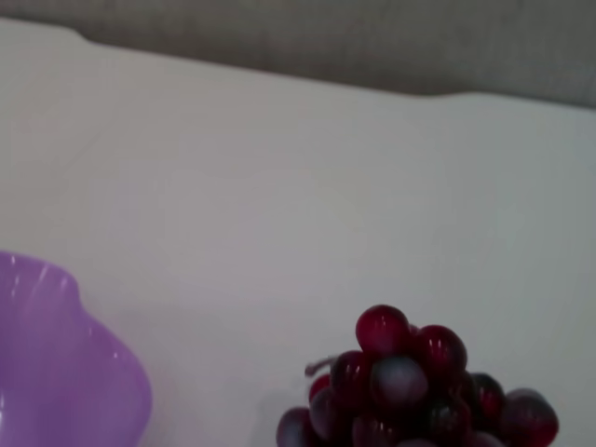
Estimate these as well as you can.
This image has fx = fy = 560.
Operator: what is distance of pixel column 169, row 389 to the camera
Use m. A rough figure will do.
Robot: 0.26 m.
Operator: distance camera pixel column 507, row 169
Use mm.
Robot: I'd say 410 mm.
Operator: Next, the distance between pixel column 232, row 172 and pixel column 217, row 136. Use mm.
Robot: It comes to 52 mm.
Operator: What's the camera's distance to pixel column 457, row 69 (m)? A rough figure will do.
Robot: I'd estimate 0.48 m.
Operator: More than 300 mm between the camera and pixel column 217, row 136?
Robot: yes
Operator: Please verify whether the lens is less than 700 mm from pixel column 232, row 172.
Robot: yes
